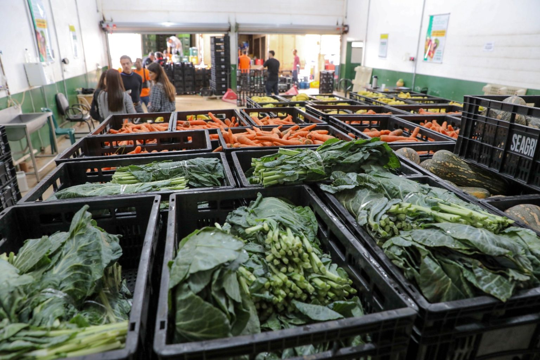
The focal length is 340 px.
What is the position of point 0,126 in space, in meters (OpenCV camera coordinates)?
(-2.36, -0.47, 2.95)

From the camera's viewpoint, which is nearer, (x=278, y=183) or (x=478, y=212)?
(x=478, y=212)

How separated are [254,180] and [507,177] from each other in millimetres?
1559

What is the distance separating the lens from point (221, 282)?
3.48 feet

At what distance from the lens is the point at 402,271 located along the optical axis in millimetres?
1257

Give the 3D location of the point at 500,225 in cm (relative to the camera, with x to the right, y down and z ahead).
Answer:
(95, 19, 139)

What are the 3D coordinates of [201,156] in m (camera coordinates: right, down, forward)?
(-0.51, -0.18, 2.53)

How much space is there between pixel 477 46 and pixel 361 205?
22.8 feet

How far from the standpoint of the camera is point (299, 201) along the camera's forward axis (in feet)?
6.45

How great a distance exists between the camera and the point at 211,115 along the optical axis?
4.29m

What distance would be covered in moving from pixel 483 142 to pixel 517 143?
0.28 metres

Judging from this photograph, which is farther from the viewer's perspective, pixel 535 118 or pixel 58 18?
pixel 58 18

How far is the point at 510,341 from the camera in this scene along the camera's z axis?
1171 mm

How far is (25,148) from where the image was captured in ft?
18.3

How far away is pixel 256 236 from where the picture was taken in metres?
1.52

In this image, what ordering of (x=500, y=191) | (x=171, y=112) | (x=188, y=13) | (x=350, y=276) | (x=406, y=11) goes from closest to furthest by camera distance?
(x=350, y=276), (x=500, y=191), (x=171, y=112), (x=406, y=11), (x=188, y=13)

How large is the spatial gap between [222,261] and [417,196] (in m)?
1.07

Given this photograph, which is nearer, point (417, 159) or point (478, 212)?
point (478, 212)

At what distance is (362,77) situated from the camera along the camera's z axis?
11.5 metres

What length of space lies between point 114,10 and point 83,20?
199cm

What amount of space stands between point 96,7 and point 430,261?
13207 millimetres

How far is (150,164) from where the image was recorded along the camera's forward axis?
7.81 ft

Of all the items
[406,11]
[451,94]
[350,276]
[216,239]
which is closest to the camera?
[216,239]
